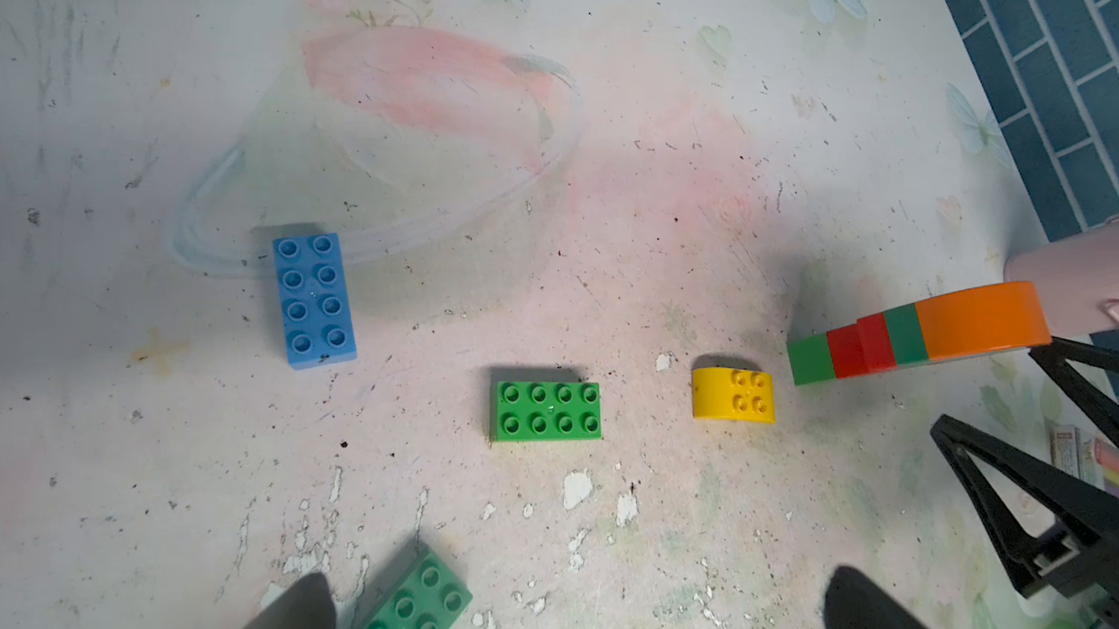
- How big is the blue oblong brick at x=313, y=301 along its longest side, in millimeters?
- 64 mm
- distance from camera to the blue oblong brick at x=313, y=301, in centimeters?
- 26.1 cm
